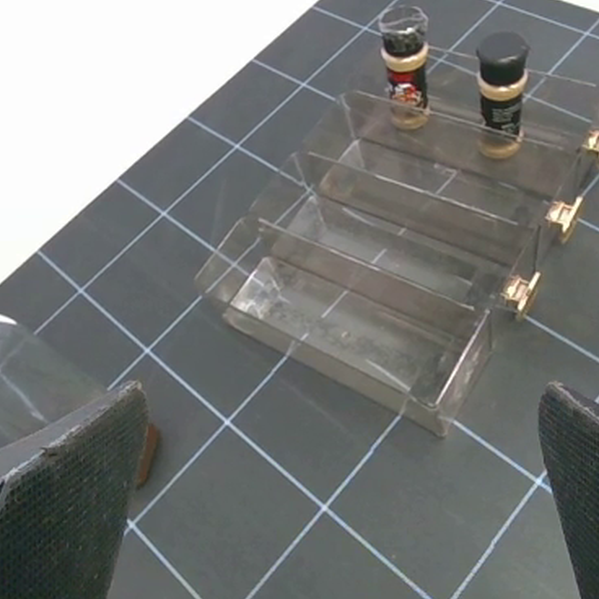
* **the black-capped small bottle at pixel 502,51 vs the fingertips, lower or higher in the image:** higher
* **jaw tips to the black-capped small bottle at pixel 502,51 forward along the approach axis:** 40.5 cm
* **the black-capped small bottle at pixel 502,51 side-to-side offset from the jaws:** right: 12.2 cm
